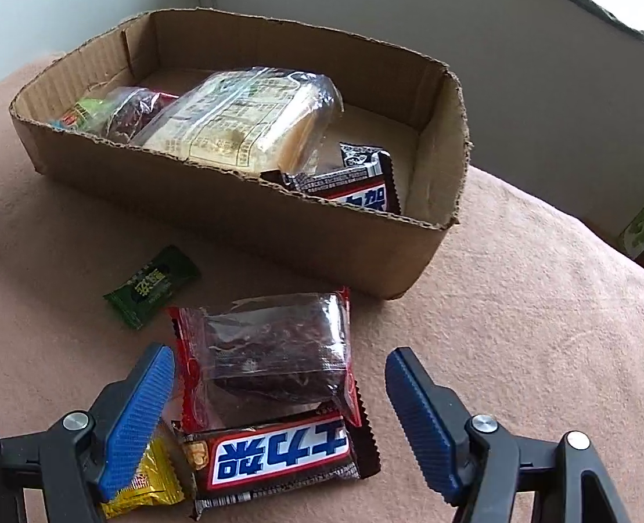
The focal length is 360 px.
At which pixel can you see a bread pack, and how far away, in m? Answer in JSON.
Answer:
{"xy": [238, 118], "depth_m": 0.170}

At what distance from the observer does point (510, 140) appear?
2.075 ft

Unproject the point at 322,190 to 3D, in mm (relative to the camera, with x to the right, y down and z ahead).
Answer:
(1, -32, 162)

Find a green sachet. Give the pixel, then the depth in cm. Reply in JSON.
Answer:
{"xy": [152, 286], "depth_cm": 15.8}

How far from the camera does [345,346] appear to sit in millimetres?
127

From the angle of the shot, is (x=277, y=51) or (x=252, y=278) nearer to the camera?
(x=252, y=278)

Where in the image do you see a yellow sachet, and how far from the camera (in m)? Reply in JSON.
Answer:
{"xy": [146, 482], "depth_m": 0.103}

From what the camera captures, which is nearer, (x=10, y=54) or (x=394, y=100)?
(x=394, y=100)

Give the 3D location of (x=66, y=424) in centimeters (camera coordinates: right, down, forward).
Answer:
(-5.7, 3.8, 6.0)

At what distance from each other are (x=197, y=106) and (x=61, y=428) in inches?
7.03

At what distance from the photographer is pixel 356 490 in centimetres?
12.6

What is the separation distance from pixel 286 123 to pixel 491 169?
0.672m

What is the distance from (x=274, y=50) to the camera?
24.4 centimetres

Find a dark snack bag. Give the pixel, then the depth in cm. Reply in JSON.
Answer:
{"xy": [136, 114], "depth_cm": 18.8}

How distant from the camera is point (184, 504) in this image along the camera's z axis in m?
0.109

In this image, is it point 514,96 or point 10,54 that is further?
point 514,96

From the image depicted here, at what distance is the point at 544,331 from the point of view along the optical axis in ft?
0.608

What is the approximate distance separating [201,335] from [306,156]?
12.8cm

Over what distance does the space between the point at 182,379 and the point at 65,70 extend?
0.738 ft

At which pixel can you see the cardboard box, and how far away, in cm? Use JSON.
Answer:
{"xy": [331, 238], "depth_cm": 14.3}

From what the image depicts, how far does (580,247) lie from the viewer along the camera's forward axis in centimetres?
23.4

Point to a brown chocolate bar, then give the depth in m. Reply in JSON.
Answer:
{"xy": [279, 457], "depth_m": 0.112}

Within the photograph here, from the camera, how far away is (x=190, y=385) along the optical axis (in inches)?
4.90
